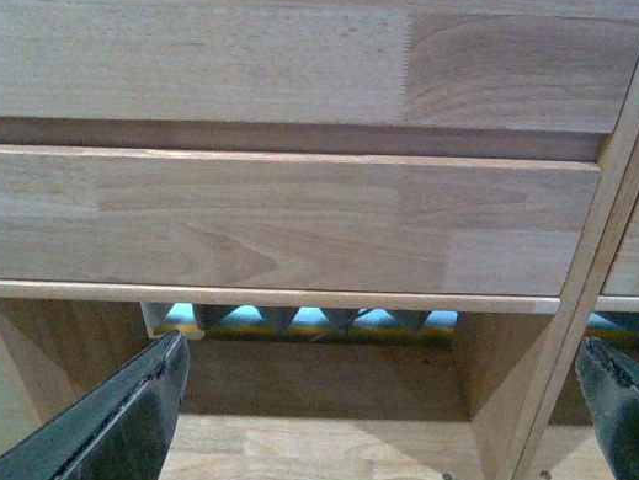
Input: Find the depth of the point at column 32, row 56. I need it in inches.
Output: 14.1
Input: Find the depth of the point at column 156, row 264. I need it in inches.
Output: 17.9
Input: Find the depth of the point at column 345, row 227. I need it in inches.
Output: 16.6
